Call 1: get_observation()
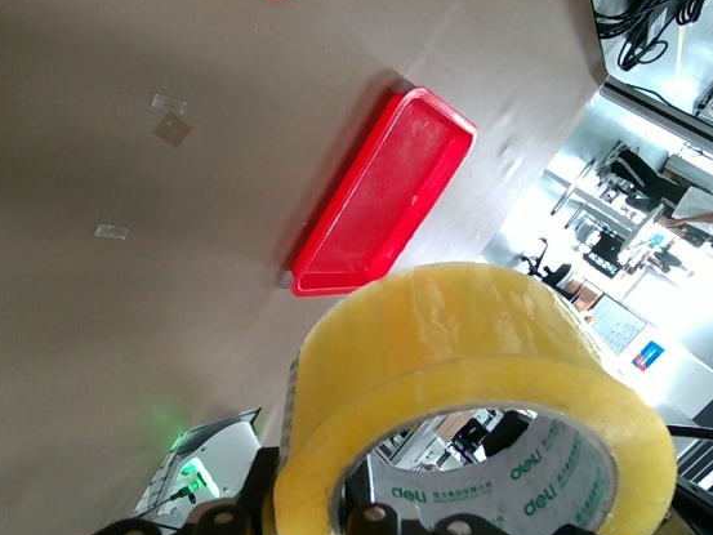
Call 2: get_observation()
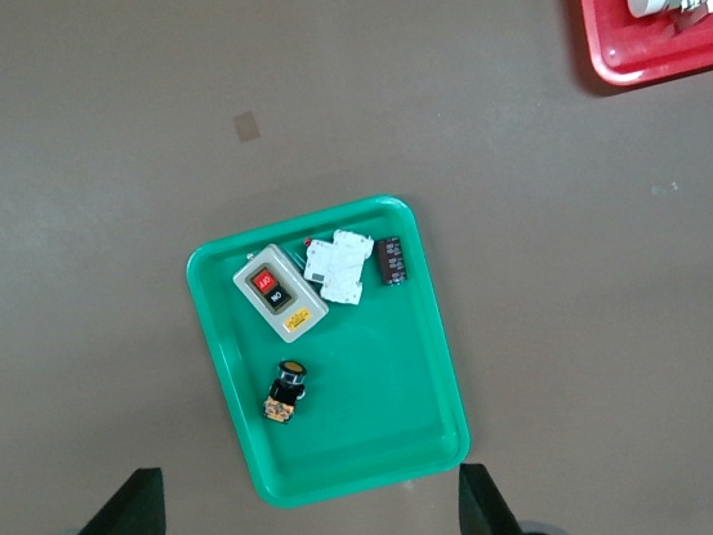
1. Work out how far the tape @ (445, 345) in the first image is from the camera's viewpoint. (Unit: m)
Around 0.117 m.
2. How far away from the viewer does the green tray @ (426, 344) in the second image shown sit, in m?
Around 0.587 m.
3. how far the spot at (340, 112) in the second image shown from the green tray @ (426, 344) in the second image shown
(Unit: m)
approx 0.282 m
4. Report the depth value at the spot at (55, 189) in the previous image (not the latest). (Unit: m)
0.396 m or so.
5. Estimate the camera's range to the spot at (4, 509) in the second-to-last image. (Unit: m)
Estimated at 0.598 m.
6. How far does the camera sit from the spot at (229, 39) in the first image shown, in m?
Around 0.431 m.
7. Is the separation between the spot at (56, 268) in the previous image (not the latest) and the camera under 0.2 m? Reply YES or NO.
NO
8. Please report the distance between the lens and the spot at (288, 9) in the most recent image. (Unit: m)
Roughly 0.546 m from the viewpoint.
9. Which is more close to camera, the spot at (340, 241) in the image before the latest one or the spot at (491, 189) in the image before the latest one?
Going with the spot at (340, 241) in the image before the latest one.
